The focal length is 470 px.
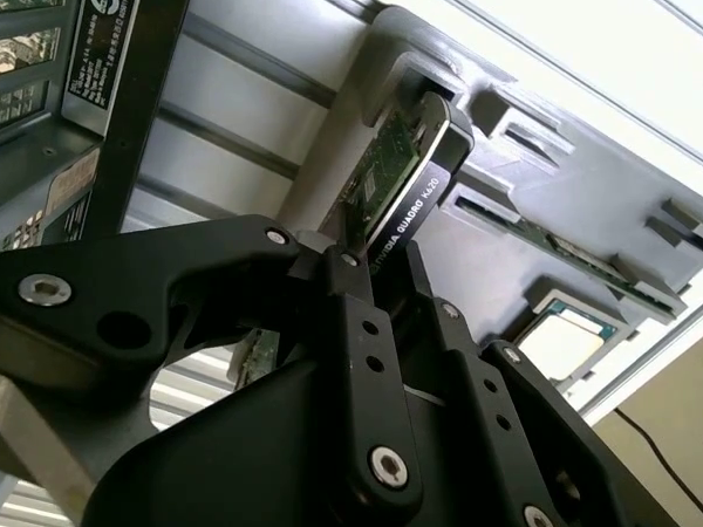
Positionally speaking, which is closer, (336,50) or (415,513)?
(415,513)

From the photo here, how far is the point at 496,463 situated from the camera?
0.236ft

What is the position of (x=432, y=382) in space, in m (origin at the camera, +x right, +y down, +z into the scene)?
(0.018, 0.026, 0.102)

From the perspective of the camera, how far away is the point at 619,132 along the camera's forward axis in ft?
0.70

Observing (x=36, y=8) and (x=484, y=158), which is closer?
(x=36, y=8)

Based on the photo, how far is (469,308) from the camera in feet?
0.86

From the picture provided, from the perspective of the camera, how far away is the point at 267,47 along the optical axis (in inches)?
7.61

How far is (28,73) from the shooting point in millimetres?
158

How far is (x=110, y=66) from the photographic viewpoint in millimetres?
179

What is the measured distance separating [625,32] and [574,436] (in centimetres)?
17.9

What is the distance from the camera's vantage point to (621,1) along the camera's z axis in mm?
184

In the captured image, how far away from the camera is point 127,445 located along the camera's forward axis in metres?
0.06

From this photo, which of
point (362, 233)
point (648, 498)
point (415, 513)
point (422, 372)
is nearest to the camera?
point (415, 513)

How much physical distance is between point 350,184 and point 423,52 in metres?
0.07

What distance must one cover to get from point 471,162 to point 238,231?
14.4cm

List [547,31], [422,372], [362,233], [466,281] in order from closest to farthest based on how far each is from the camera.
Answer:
[422,372] → [362,233] → [547,31] → [466,281]

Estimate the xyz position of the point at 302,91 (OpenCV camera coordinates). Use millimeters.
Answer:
(-21, -76, 204)

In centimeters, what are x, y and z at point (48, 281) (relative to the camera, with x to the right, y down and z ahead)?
(-4.4, 0.3, 6.7)

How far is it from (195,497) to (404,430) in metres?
0.03

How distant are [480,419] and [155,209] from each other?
204 millimetres

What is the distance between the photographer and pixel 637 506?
0.08 metres

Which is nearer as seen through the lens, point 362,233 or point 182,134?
point 362,233

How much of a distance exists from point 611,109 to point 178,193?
0.21 meters
